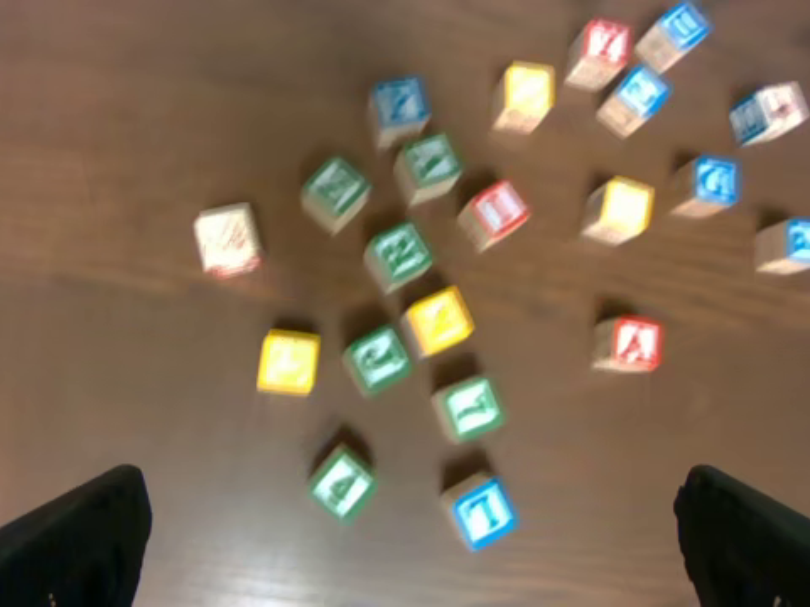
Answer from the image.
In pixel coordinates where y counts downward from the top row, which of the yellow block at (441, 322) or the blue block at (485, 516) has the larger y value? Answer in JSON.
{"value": "the blue block"}
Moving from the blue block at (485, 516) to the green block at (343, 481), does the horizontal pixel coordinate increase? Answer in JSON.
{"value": "no"}
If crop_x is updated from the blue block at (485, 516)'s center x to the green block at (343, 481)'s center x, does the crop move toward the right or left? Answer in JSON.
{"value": "left"}
